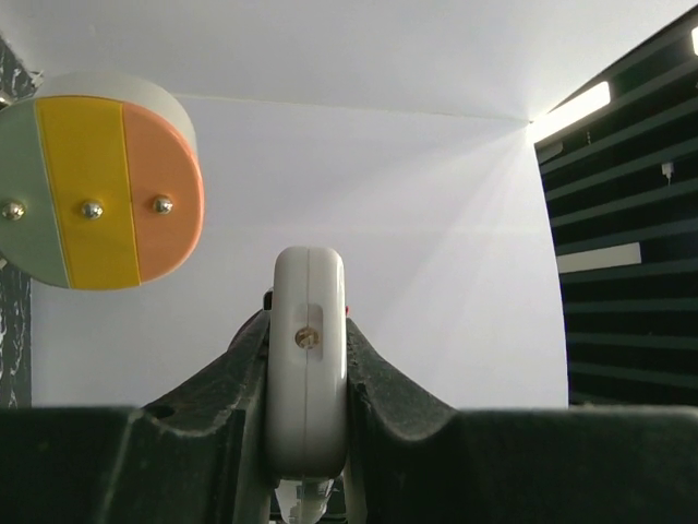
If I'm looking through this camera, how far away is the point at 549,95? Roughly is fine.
38 inches
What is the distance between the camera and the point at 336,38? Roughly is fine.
29 inches
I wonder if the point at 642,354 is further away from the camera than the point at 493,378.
yes
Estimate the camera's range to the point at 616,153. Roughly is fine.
92 inches
